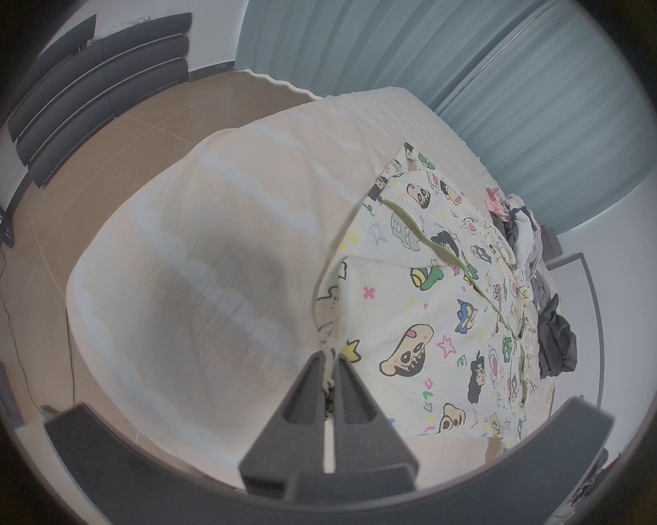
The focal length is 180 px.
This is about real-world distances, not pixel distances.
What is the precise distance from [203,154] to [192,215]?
2.88 inches

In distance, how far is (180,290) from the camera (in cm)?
8.9

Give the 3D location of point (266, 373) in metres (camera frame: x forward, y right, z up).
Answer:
(0.091, -0.036, -0.066)

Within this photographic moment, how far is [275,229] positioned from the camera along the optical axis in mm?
128

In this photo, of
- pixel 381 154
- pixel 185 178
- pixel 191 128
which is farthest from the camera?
pixel 191 128

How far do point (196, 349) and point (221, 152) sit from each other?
167 millimetres

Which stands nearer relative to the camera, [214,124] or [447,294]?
[447,294]

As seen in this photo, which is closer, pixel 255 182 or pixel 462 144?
pixel 255 182

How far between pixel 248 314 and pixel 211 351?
0.032 m

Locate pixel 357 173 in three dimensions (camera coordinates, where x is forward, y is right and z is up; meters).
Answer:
(0.194, 0.035, 0.104)

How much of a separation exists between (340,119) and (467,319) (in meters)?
0.337

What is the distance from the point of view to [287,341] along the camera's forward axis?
0.102 m

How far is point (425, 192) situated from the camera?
211mm

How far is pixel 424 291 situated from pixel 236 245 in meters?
0.153

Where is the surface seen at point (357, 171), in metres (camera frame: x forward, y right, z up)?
(0.195, 0.035, 0.108)

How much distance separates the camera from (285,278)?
0.385ft

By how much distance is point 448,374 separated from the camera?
0.418 feet

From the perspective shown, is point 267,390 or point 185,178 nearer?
point 267,390

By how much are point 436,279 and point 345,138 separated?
0.710 feet

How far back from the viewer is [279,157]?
15.7cm

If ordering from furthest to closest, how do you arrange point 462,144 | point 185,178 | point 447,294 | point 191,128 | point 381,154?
point 462,144
point 191,128
point 381,154
point 447,294
point 185,178

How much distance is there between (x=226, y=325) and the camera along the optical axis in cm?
9.3

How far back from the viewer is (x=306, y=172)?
161mm
